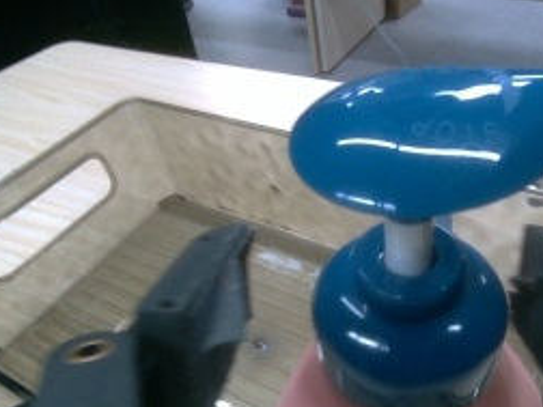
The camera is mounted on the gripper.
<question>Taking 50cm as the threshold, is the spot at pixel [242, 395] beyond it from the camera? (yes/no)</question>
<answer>No</answer>
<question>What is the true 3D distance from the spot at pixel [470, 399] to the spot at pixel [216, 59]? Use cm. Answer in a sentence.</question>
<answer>That's roughly 221.2cm.</answer>
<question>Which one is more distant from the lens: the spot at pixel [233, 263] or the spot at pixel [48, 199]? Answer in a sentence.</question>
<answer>The spot at pixel [48, 199], it's more distant.</answer>
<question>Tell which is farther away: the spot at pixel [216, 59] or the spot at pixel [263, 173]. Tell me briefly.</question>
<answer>The spot at pixel [216, 59].</answer>
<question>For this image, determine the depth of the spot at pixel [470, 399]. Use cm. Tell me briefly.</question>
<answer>About 8.5cm from the camera.</answer>
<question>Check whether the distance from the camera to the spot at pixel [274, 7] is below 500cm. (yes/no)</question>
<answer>Yes</answer>
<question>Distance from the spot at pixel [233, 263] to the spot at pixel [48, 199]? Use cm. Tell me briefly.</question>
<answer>Somewhere around 31.9cm.</answer>
